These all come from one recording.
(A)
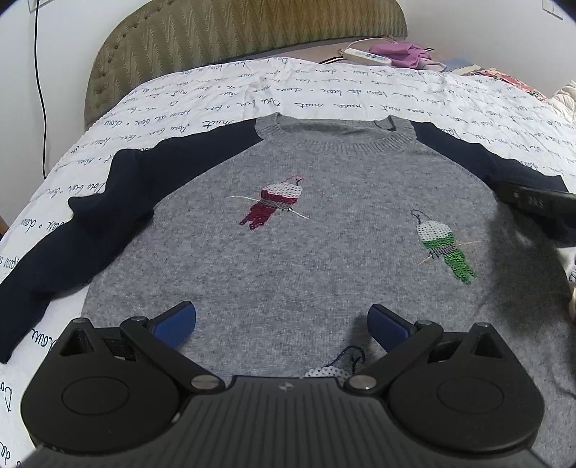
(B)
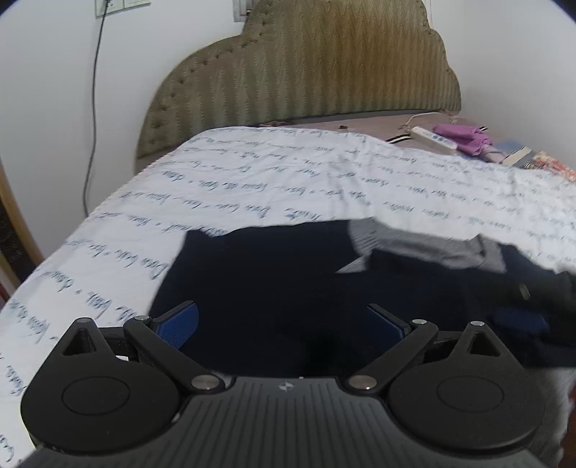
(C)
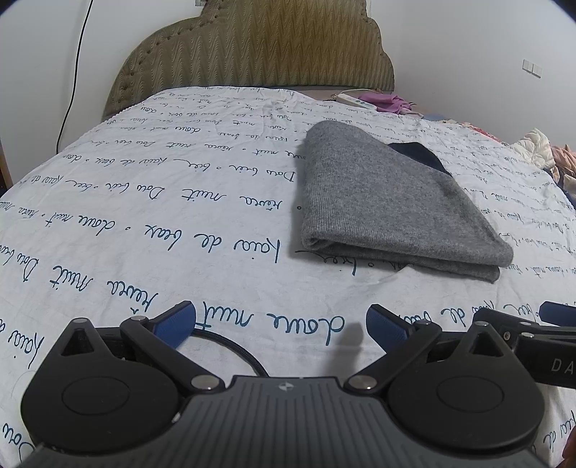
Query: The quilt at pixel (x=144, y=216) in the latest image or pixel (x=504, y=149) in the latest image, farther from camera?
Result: Pixel (x=504, y=149) in the latest image.
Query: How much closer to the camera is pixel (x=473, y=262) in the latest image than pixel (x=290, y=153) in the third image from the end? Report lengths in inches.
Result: 3.5 inches.
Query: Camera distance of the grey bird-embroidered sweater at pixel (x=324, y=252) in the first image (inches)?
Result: Roughly 7.7 inches.
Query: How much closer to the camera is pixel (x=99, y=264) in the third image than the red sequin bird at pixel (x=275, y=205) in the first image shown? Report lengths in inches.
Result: 2.2 inches.
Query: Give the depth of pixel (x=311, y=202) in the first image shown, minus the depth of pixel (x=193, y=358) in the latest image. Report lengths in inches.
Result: 3.8 inches.
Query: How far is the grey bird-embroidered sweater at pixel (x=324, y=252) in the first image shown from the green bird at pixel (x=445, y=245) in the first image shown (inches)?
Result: Roughly 4.1 inches.
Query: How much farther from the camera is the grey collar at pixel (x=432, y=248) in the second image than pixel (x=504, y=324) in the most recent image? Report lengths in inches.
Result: 6.7 inches.
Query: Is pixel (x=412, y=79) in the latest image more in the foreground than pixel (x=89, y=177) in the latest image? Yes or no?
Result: No.
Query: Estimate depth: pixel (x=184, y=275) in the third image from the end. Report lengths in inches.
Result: Roughly 7.3 inches.
